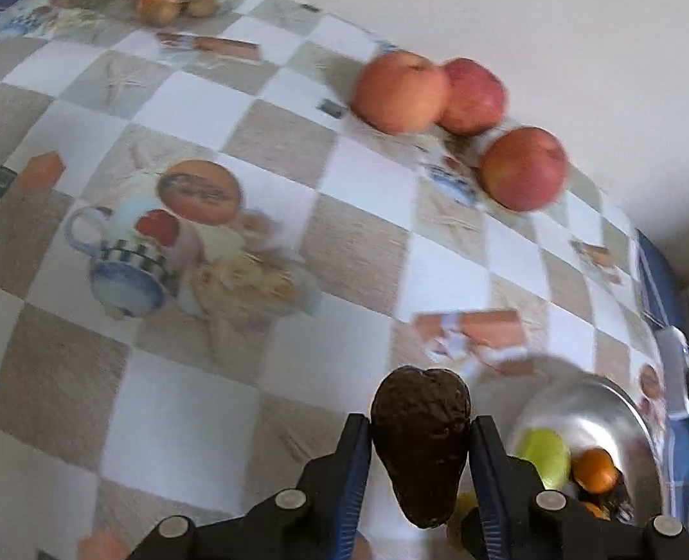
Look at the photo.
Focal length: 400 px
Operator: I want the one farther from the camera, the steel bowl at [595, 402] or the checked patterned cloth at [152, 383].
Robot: Given the steel bowl at [595, 402] and the checked patterned cloth at [152, 383], the farther one from the lens is the steel bowl.
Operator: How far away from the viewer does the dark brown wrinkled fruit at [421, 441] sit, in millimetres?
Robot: Along the camera's viewing axis, the dark brown wrinkled fruit at [421, 441] is 104 millimetres out.
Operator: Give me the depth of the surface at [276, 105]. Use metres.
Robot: The estimated depth of the surface at [276, 105] from the camera is 0.260 metres.
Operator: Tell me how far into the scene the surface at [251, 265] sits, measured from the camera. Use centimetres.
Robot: Measured from the camera, the surface at [251, 265] is 20.7 centimetres away.
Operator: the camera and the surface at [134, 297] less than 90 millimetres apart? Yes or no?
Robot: no
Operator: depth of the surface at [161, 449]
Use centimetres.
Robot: From where the picture was taken, the surface at [161, 449] is about 15.1 centimetres away.
